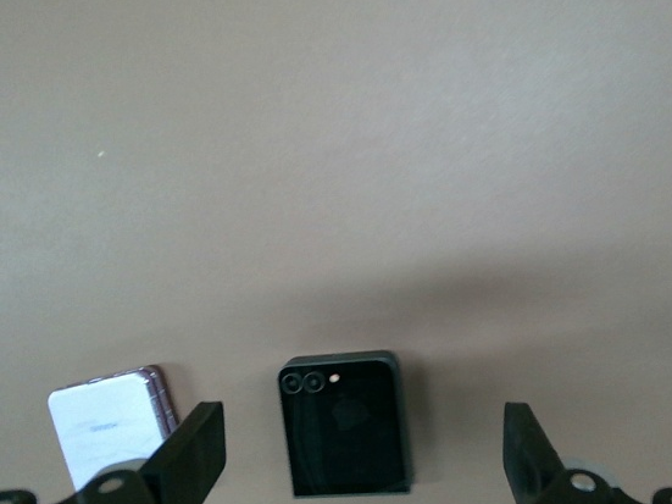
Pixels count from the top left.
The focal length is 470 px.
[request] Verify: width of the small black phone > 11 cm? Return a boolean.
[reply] False
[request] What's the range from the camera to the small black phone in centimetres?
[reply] Approximately 27.2 cm
